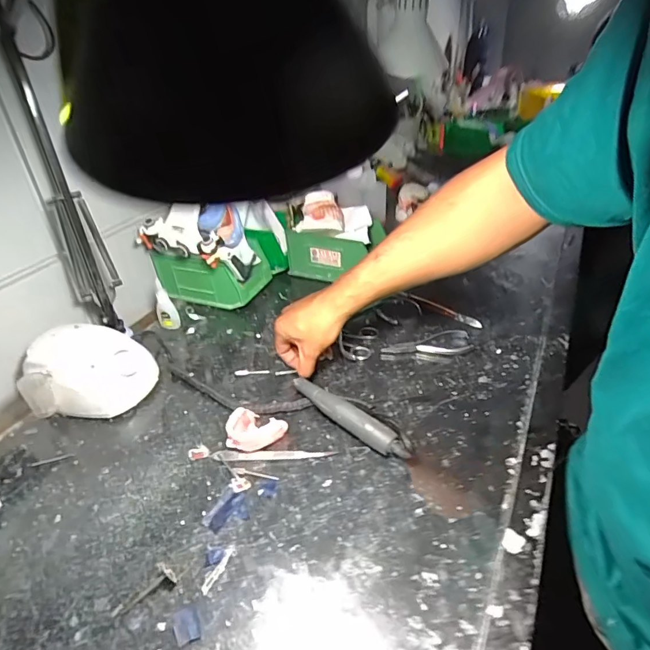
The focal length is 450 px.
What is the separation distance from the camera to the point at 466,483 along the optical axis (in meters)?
0.462

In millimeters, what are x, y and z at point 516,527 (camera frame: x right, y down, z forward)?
(178, 189, 422)

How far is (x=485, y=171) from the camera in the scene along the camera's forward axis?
0.426 metres

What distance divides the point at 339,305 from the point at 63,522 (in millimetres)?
364

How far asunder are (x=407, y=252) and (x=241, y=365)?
288 mm

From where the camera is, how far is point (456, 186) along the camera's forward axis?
441mm

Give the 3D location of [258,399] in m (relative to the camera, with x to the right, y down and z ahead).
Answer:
(-0.085, 0.096, 0.576)

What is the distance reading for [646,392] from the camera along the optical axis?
0.270 metres

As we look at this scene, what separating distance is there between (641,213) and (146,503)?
48.9cm

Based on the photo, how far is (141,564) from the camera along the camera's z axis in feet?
1.349

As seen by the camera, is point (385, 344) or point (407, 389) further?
point (385, 344)

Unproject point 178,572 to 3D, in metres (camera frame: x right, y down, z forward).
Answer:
(-0.131, 0.221, 0.402)

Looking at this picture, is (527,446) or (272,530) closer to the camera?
(272,530)

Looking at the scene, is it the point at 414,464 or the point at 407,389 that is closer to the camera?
the point at 414,464

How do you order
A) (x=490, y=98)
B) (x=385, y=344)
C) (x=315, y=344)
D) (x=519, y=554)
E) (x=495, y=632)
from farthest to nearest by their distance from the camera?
(x=490, y=98) → (x=385, y=344) → (x=315, y=344) → (x=519, y=554) → (x=495, y=632)

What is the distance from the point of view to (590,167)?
1.019 ft

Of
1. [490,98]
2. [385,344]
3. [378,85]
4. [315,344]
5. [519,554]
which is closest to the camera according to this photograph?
[519,554]

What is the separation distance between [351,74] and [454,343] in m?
0.764

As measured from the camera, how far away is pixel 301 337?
55.6 cm

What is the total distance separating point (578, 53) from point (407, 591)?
1968 millimetres

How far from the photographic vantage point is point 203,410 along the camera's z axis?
1.867 feet

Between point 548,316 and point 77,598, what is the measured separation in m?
0.678

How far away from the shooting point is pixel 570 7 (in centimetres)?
172.7
